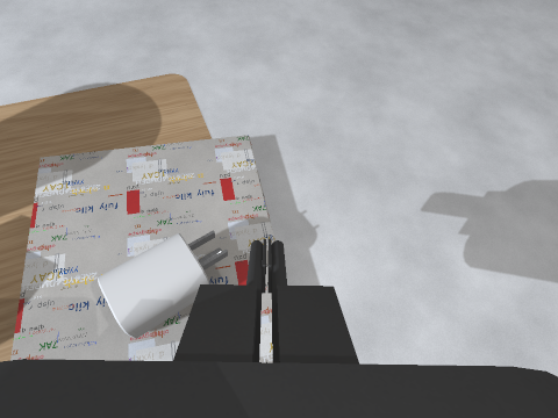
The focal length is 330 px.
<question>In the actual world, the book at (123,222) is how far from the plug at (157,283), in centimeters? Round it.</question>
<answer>I get 6 cm.</answer>
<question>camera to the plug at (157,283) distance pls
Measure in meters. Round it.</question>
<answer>0.15 m or so.</answer>
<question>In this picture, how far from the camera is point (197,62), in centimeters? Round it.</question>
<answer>Around 29 cm.</answer>
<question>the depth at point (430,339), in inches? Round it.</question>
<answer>It's about 8 in away.</answer>
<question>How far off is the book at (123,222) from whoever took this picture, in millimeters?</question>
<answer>Roughly 192 mm.</answer>
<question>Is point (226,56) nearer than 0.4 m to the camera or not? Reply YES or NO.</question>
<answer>YES.</answer>
